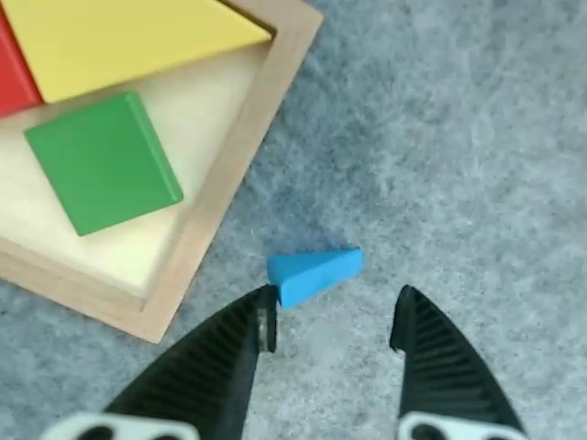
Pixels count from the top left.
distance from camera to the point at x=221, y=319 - 10.6 centimeters
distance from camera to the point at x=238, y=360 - 9.4 centimeters
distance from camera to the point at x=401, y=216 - 14.4 centimeters
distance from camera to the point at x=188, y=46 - 11.7 centimeters
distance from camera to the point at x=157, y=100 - 12.8 centimeters
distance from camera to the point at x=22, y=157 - 13.1 centimeters
